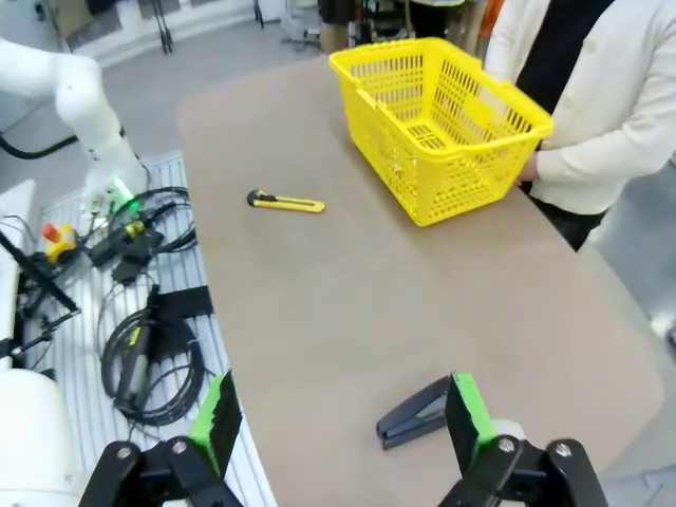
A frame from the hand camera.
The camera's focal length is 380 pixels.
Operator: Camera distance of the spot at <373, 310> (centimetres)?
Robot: Approx. 54.5 cm.
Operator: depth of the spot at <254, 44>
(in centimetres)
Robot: Approx. 318.4 cm.
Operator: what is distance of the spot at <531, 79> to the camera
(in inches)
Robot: Approx. 25.8 in.
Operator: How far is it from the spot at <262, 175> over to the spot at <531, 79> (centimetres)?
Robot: Approx. 58.7 cm.
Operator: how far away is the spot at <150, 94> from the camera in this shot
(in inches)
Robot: Approx. 108.7 in.
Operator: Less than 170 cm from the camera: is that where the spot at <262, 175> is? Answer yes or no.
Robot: Yes.
